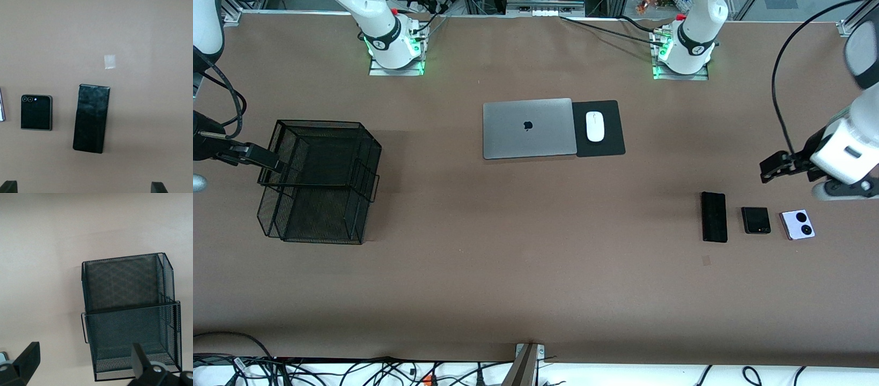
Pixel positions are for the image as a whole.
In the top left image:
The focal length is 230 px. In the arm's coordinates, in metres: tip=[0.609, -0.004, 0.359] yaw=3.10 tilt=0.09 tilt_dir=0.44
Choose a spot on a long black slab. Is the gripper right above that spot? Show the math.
Long black slab: at (92, 118)
Where the gripper would land: (107, 108)
Gap right in the picture ≈ -0.035 m
Gap up in the picture ≈ -0.023 m
Picture right, in the arm's axes = (cos(yaw), sin(yaw)) = (cos(3.10), sin(3.10)) = (-0.999, 0.042)
Picture up, in the arm's axes = (-sin(yaw), cos(yaw)) = (-0.042, -0.999)
Move = gap right × picture right + gap up × picture up = -0.035 × (-0.999, 0.042) + (-0.023) × (-0.042, -0.999) = (0.036, 0.022) m
New position = tip + move = (0.609, -0.004) + (0.036, 0.022) = (0.645, 0.018) m
Length of the move = √(0.036² + 0.022²) = 0.042 m
Lined up (within 0.02 m)? 0.042 ≥ 0.02, so no
